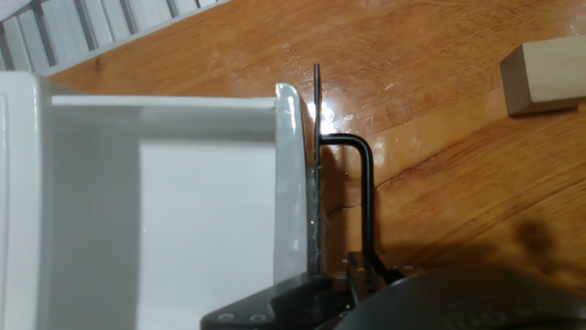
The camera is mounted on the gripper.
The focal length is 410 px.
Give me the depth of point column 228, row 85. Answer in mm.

Point column 228, row 85 sits about 390 mm away.

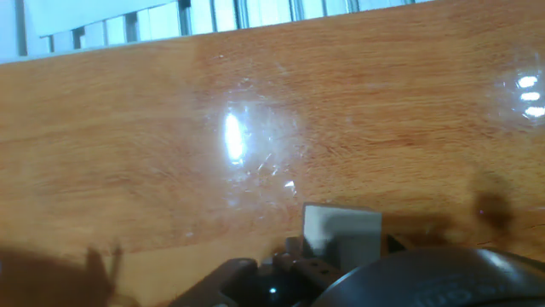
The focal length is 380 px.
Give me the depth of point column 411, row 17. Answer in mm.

Point column 411, row 17 sits about 302 mm away.

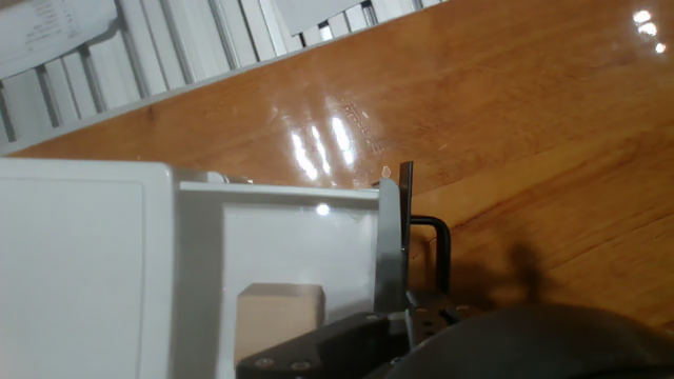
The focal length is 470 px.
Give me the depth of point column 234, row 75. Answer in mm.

Point column 234, row 75 sits about 458 mm away.

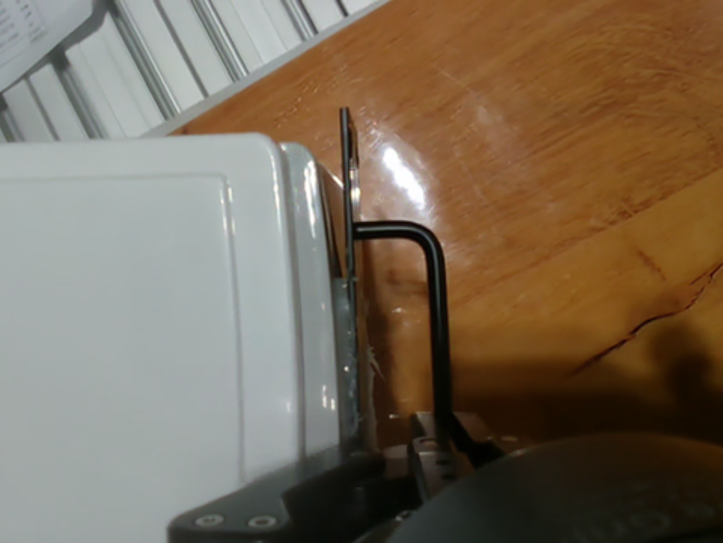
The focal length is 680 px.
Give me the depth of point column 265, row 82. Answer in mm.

Point column 265, row 82 sits about 383 mm away.

